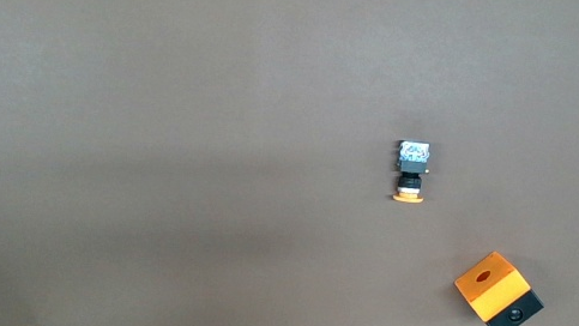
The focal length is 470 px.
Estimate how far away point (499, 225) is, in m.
0.630
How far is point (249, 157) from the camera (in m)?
0.604
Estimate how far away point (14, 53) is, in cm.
57.0
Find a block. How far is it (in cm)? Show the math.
Location: (494, 287)
Endpoints: (477, 265), (521, 323)
Size in the image = √((521 − 477)² + (323 − 265)²) = 73 px
Real size ≈ 9.1 cm
Distance = focal length × real size ÷ size in the image = 470 × 9.1 ÷ 73 = 58.6 cm
